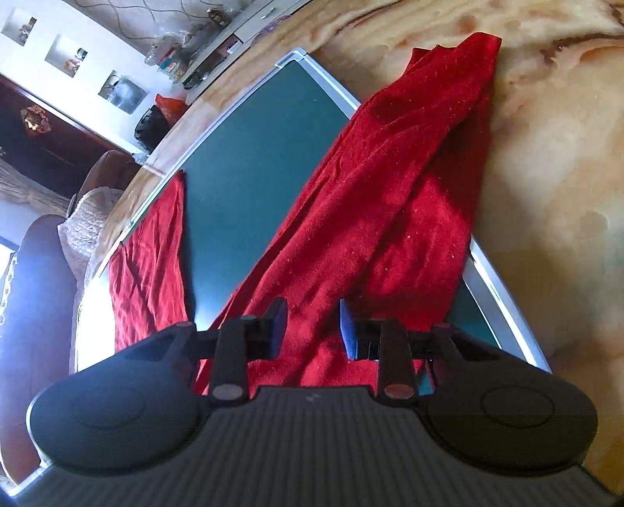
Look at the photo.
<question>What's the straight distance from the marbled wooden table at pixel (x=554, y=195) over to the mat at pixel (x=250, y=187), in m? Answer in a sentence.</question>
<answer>The mat at pixel (x=250, y=187) lies at a distance from the marbled wooden table at pixel (x=554, y=195) of about 0.290 m.</answer>
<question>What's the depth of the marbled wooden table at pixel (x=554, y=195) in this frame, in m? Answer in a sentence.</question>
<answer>The picture puts the marbled wooden table at pixel (x=554, y=195) at a depth of 0.144 m.</answer>
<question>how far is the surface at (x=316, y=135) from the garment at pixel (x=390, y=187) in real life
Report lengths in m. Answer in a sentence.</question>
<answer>A string stretched from the garment at pixel (x=390, y=187) to the surface at (x=316, y=135) would measure 0.129 m.</answer>
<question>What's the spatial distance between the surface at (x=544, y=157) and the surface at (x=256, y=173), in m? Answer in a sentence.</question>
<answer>The Euclidean distance from the surface at (x=544, y=157) to the surface at (x=256, y=173) measures 0.284 m.</answer>
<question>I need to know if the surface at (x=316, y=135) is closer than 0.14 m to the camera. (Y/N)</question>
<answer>N</answer>
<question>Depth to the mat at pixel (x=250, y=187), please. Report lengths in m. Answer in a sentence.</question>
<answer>From the lens, the mat at pixel (x=250, y=187) is about 0.316 m away.</answer>
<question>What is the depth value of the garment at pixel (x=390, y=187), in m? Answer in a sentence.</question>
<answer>From the lens, the garment at pixel (x=390, y=187) is about 0.189 m away.</answer>
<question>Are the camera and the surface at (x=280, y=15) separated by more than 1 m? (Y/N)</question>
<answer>Y</answer>
